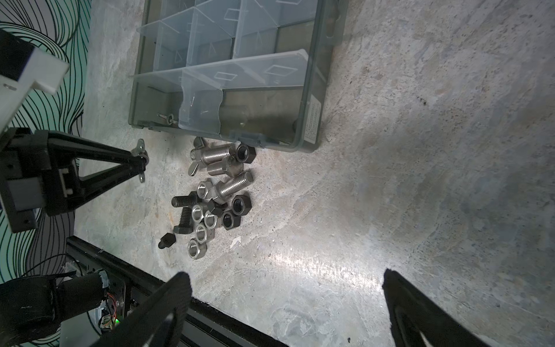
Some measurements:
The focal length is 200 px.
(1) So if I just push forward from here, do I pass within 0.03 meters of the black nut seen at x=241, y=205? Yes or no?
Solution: no
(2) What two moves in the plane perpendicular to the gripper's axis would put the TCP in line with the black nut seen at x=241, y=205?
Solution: 0.048 meters to the left, 0.052 meters down
